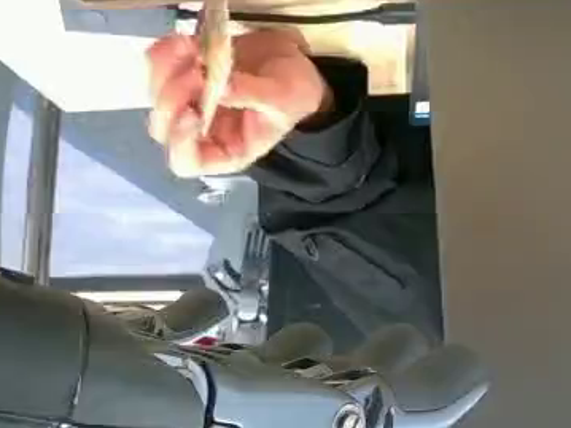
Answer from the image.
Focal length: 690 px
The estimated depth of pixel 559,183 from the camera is 29.9 cm.
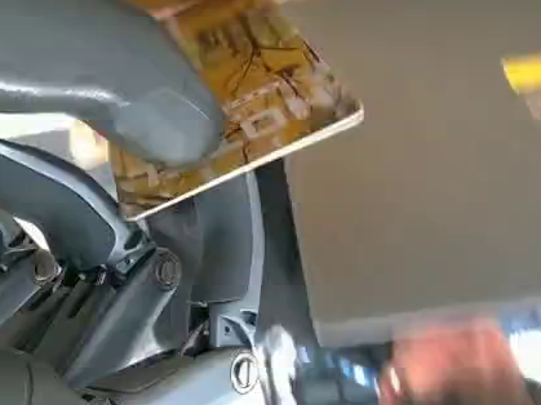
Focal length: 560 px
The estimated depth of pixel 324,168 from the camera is 33.6 cm.
